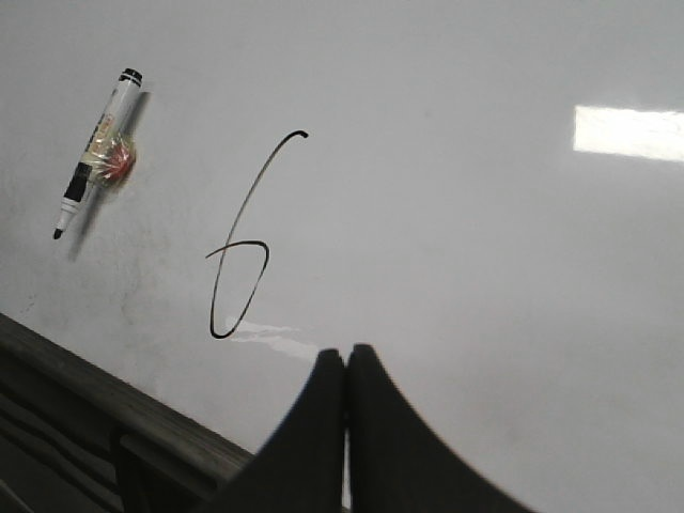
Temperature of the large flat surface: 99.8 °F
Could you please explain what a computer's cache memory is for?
Cache memory keeps frequently used data close to the processor so it can be reached quickly.
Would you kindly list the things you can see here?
Marker with a reddish lump, hand-drawn 6-like line, pale board, dark rail, dark gripper
Check whether the marker at pixel <96, 143> lies at a greater depth than pixel <604, 359>. Answer yes or no.
yes
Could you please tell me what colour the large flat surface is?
The large flat surface is a whitish light grey.
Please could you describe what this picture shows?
A marker with a clear-wrapped reddish lump on its side rests against a pale, shiny surface next to a looping dark line resembling a 6, with a dark gripper in the foreground.
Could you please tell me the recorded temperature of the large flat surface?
The recorded temperature of the large flat surface is 99.8 °F.
